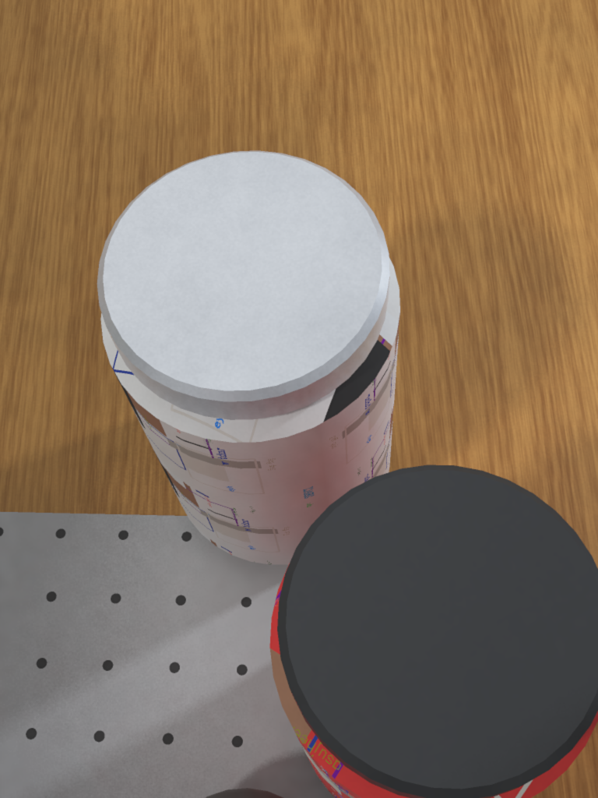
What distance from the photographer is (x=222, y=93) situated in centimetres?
46.7

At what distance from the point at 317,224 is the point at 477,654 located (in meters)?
0.116

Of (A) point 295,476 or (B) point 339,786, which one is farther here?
(A) point 295,476

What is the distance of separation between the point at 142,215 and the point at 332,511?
3.84 inches

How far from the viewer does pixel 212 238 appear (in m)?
0.261

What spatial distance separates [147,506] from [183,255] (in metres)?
0.149

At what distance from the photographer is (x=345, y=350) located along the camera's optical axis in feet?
0.807

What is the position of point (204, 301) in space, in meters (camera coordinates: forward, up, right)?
(0.254, 0.025, -0.024)

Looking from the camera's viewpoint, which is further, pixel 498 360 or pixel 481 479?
pixel 498 360

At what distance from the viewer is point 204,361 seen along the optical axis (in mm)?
246

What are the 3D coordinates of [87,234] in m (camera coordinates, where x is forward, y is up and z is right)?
(0.438, 0.072, -0.093)

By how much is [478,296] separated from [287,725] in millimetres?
187

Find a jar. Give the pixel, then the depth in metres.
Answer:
(438, 639), 0.212 metres

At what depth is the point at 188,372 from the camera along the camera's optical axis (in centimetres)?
24.5

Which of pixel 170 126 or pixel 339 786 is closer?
pixel 339 786

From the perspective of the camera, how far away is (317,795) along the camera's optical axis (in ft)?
1.102

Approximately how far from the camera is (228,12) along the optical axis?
0.489 m

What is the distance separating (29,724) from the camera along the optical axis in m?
0.351
